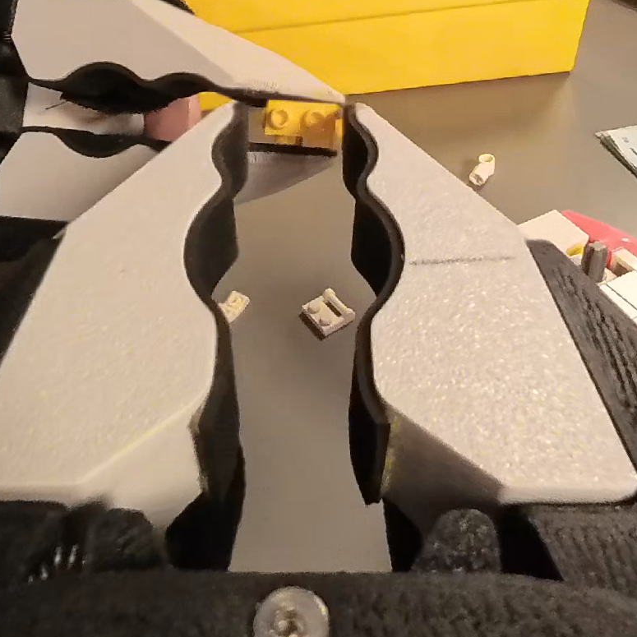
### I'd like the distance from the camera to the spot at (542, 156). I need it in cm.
31.9

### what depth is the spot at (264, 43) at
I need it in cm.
34.4

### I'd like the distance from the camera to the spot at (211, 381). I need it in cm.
7.7

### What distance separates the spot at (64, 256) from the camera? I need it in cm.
9.2

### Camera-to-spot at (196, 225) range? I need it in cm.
9.7

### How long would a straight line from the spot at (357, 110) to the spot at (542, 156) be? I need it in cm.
22.5

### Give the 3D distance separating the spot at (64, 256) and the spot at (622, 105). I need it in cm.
33.6

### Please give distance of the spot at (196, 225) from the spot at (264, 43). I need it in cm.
28.5

